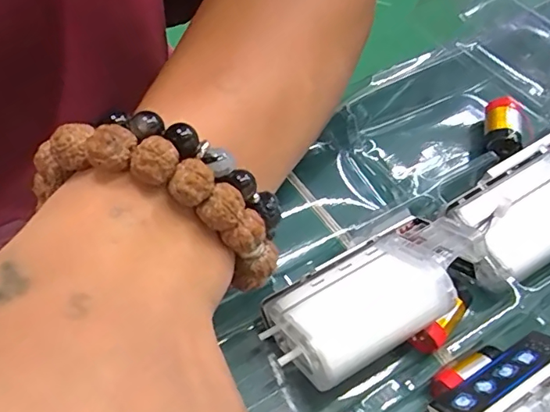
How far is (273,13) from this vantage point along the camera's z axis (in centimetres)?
20.5

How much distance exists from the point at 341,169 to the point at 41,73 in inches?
5.64

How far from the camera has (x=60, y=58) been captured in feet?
0.735

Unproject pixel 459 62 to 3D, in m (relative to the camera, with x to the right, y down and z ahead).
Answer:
(0.091, -0.070, 0.252)

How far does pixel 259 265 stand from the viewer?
15.6cm

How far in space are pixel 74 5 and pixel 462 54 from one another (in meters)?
0.175

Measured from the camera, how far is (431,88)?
0.269 meters

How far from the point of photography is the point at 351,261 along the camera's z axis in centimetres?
19.1

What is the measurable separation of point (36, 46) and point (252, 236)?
0.139 metres

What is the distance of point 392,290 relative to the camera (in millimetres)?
176

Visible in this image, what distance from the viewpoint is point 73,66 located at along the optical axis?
0.230 metres

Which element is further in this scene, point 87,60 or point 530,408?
point 87,60

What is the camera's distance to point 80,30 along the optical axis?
214mm

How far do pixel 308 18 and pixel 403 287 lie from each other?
113 millimetres

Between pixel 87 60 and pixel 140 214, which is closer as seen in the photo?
pixel 140 214

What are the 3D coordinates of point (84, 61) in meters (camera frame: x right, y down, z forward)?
(-0.085, -0.065, 0.229)

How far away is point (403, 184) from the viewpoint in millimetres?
236

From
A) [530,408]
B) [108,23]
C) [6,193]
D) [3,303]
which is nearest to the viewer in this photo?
[3,303]

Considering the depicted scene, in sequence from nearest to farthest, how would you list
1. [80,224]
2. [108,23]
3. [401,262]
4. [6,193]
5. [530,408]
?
1. [80,224]
2. [530,408]
3. [401,262]
4. [108,23]
5. [6,193]

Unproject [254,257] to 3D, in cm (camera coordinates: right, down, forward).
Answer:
(-0.6, 1.6, 15.6)

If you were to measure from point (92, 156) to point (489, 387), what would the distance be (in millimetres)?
136

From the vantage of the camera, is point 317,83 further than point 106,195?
Yes

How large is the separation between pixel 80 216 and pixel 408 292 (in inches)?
4.22
